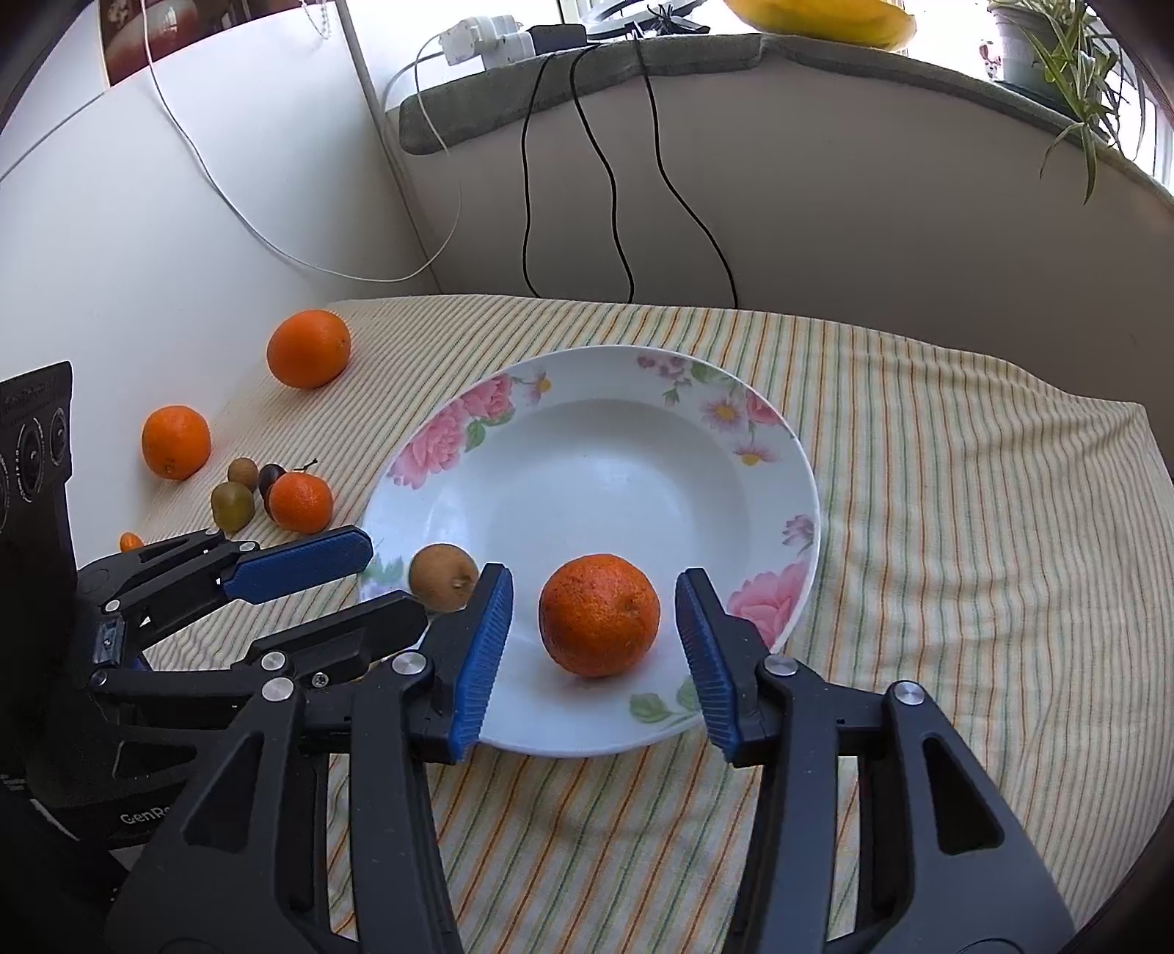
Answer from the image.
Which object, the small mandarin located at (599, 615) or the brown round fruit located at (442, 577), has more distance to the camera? The brown round fruit is farther.
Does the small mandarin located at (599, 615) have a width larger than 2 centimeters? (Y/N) Y
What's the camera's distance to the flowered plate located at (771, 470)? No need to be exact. 15 centimeters, roughly.
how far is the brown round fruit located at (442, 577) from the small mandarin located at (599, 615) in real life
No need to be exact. It's about 6 centimeters.
